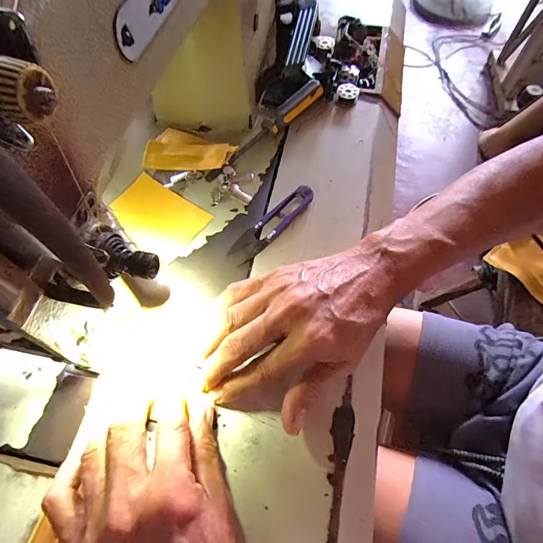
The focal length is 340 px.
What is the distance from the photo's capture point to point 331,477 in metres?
0.228

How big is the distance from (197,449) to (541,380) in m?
0.382

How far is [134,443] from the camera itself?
0.623ft

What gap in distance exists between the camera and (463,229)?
259 mm

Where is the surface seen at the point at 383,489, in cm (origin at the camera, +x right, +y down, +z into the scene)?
(11.7, 22.8, 36.0)

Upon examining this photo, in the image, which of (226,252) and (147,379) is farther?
(226,252)

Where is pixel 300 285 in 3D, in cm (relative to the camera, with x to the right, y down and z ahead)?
(1.9, 0.9, 23.0)

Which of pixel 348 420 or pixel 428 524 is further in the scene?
pixel 428 524

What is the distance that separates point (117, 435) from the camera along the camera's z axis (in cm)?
18.9

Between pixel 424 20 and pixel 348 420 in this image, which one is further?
pixel 424 20

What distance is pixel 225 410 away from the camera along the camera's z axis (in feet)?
0.801

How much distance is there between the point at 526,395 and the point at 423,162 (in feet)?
4.104

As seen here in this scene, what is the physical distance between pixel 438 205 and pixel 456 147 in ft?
4.804

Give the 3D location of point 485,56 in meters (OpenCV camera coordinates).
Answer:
(1.108, -1.114, 1.780)

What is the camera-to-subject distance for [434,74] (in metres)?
1.718

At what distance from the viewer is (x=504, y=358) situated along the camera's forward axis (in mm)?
393

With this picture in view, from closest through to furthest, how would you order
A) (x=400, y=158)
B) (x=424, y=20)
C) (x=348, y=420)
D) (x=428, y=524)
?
(x=348, y=420)
(x=428, y=524)
(x=400, y=158)
(x=424, y=20)

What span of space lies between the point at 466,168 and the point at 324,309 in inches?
60.69

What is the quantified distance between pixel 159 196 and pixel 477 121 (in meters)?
1.749

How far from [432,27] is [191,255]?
2233 millimetres

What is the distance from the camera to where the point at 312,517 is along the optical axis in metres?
0.218

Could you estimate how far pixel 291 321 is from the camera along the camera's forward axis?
0.711 feet

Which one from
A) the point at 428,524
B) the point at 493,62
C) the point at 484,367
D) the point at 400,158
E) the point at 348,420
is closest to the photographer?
the point at 348,420
